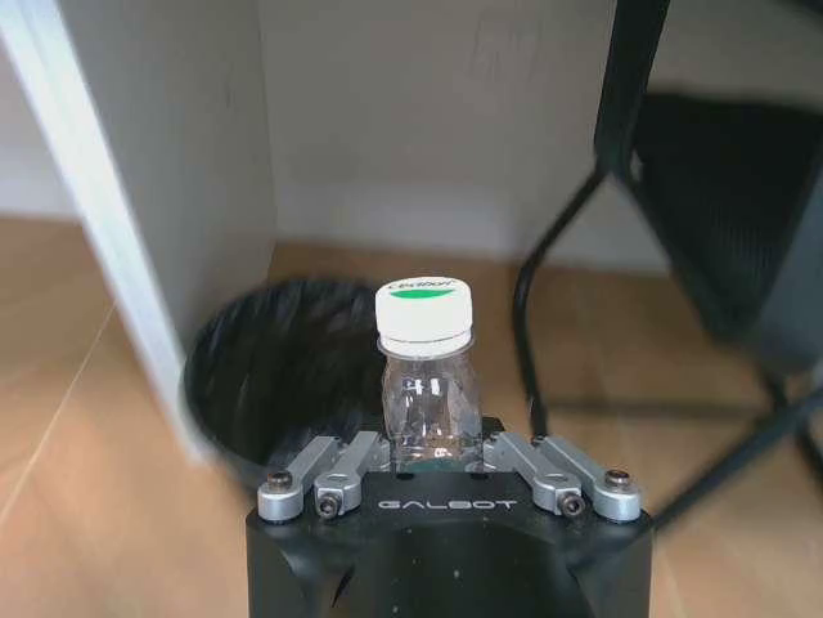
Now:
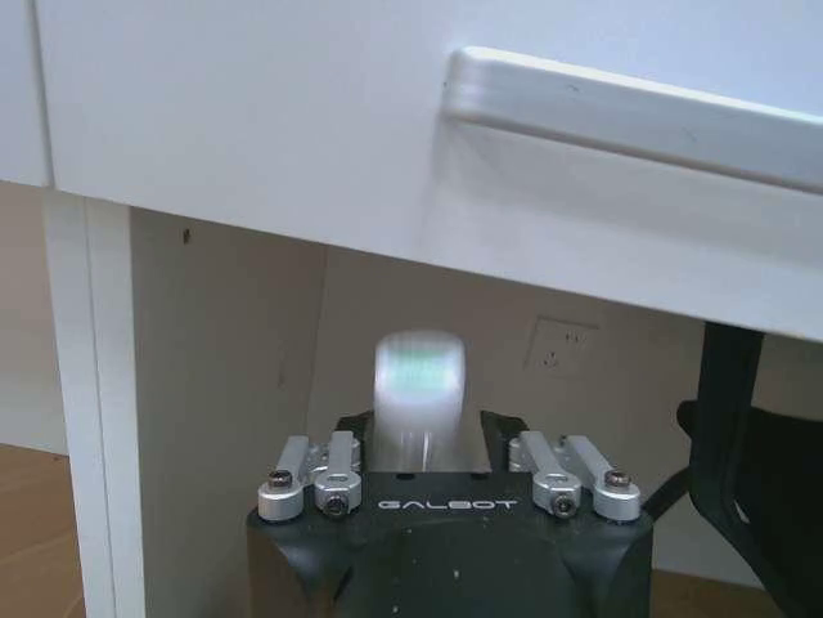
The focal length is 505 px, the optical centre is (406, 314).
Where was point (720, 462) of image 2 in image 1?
[624, 116]
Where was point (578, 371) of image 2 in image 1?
[521, 72]
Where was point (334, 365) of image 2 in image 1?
[285, 91]
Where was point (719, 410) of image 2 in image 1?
[627, 65]
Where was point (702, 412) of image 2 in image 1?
[612, 71]
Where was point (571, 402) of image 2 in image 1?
[516, 107]
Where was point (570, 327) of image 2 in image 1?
[512, 23]
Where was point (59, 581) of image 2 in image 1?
[86, 305]
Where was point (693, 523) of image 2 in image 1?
[627, 215]
